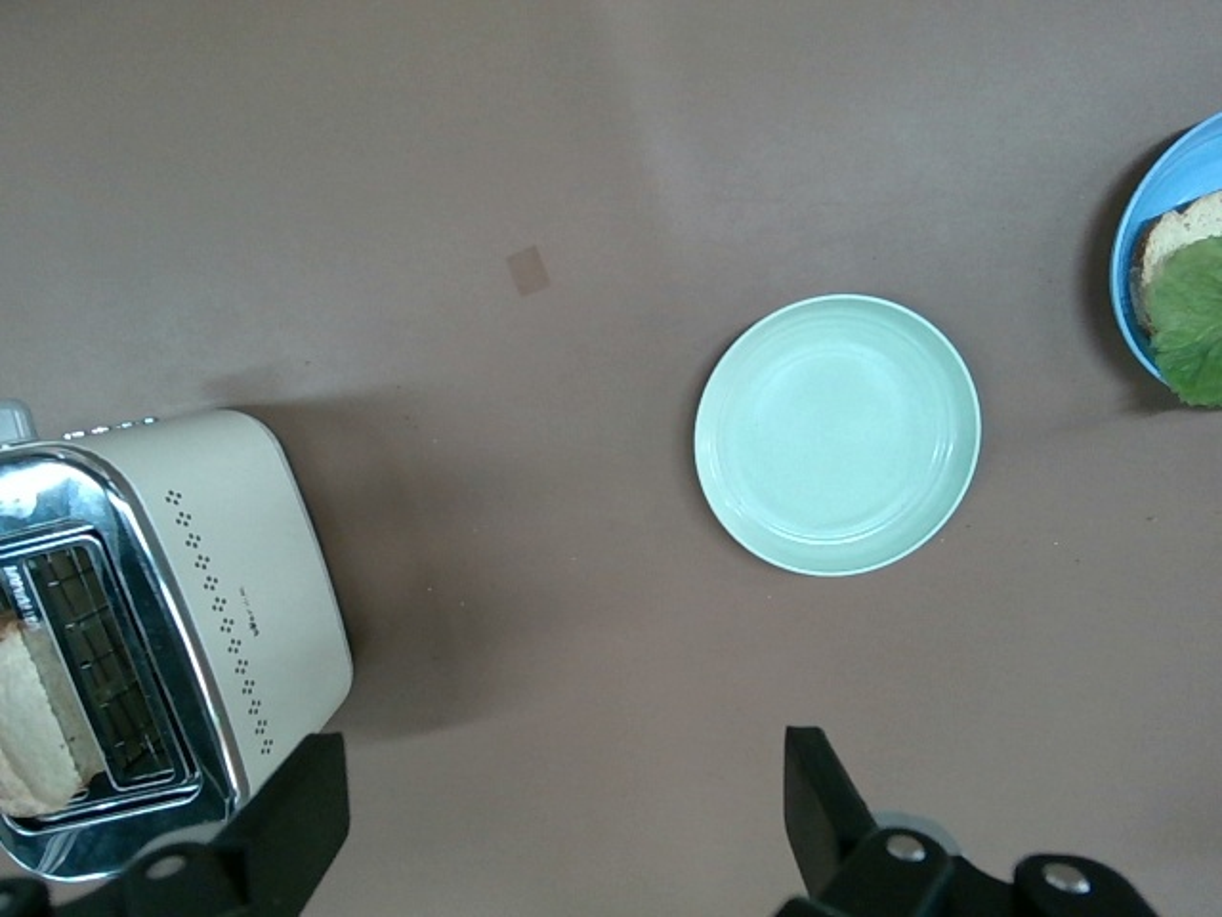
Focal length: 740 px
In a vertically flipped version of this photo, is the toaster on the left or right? left
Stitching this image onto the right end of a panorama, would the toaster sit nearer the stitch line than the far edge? yes
